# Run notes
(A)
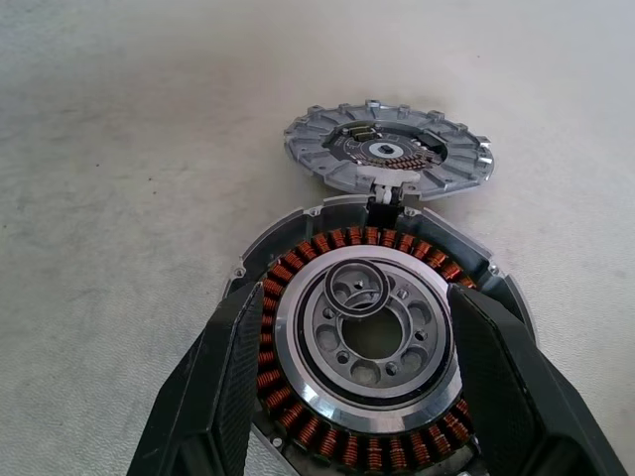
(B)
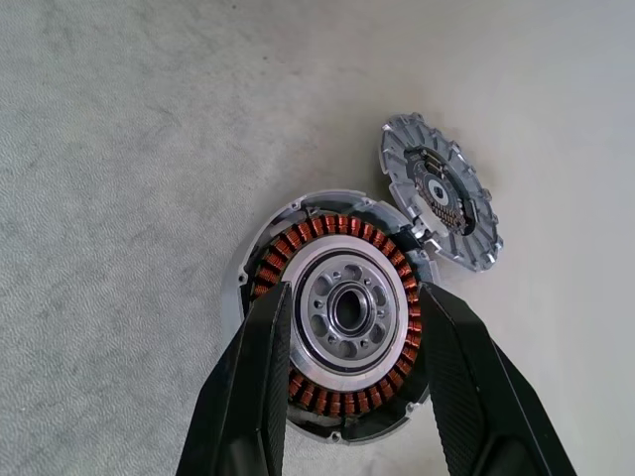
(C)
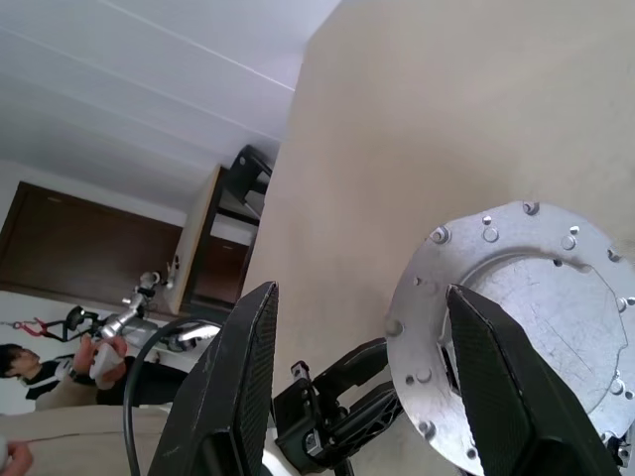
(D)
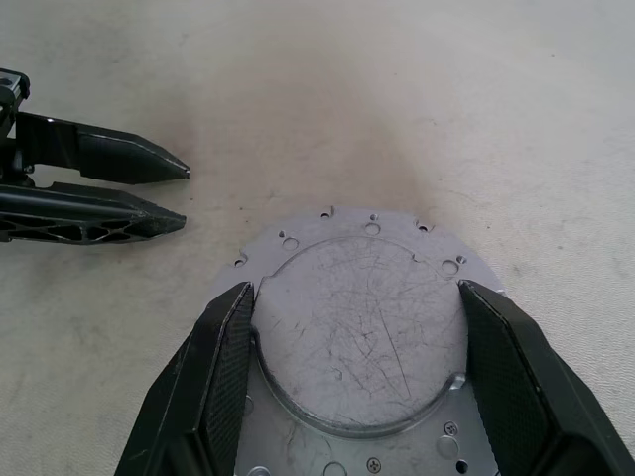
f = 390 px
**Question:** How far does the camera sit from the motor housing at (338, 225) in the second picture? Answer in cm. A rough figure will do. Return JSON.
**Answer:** {"result_cm": 16}

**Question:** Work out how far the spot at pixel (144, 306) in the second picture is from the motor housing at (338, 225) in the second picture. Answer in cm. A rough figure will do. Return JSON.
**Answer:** {"result_cm": 8}

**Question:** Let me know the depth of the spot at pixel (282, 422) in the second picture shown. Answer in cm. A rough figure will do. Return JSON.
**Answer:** {"result_cm": 8}

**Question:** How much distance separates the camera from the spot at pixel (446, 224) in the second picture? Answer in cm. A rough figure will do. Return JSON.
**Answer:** {"result_cm": 19}

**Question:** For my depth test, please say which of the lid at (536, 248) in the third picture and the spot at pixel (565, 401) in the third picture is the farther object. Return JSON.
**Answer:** {"result": "lid at (536, 248) in the third picture"}

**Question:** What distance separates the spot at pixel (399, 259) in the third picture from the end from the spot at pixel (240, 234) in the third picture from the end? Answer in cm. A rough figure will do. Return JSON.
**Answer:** {"result_cm": 7}

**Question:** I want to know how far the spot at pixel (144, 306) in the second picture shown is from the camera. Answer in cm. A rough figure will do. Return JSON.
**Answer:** {"result_cm": 13}

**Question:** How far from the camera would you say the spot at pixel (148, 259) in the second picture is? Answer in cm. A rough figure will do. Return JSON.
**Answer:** {"result_cm": 14}

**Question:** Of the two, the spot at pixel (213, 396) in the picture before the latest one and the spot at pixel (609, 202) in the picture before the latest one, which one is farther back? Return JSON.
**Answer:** {"result": "spot at pixel (609, 202) in the picture before the latest one"}

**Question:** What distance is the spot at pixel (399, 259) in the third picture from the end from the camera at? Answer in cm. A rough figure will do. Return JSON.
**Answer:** {"result_cm": 17}

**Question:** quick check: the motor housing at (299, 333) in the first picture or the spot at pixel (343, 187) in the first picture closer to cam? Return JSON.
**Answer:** {"result": "motor housing at (299, 333) in the first picture"}

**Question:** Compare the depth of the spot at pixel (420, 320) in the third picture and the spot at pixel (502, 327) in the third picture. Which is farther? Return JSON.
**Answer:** {"result": "spot at pixel (420, 320) in the third picture"}

